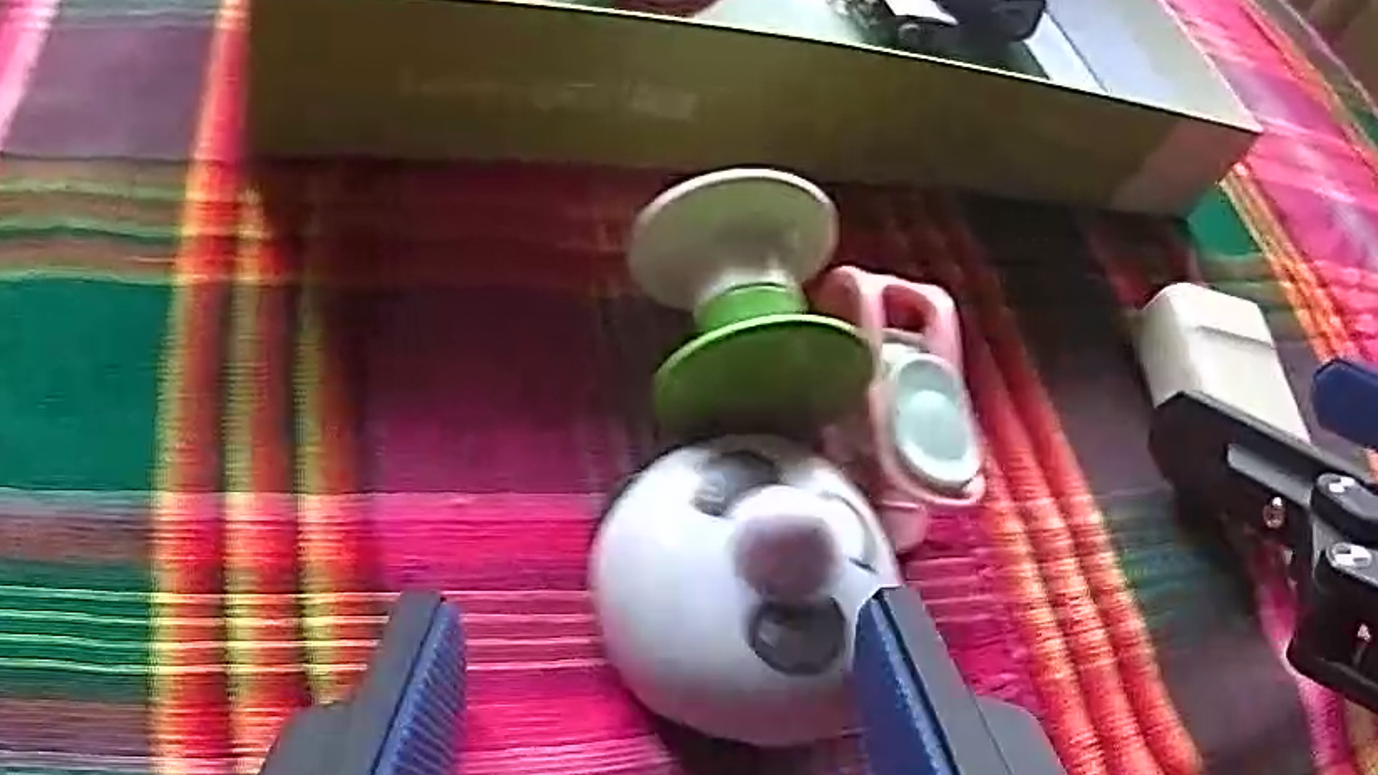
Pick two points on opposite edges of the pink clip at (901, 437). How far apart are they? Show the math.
Actual size ≈ 4.5 cm
Opposite edges: (873, 273), (920, 540)
Apparent size = √((920 − 873)² + (540 − 273)²) = 271 px
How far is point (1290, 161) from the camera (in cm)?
31.7
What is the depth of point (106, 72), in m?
0.173
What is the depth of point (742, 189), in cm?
15.6
